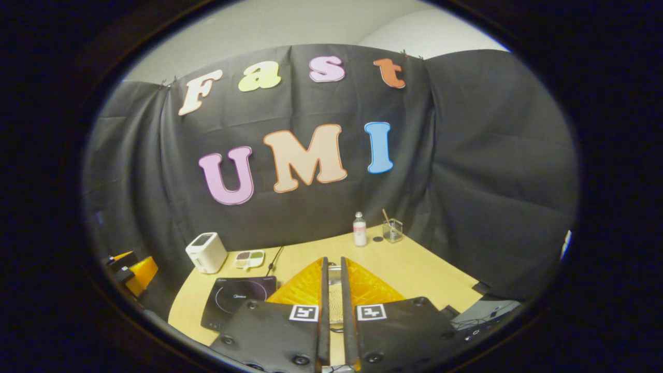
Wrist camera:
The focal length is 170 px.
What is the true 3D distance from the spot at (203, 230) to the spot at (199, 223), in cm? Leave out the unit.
4.6
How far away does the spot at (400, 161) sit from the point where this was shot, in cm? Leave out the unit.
91.8
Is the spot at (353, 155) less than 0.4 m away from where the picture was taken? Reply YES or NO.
NO
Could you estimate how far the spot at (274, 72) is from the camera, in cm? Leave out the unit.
61.9
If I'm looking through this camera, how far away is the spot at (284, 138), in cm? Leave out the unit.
72.5
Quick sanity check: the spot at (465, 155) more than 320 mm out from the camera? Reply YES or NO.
YES
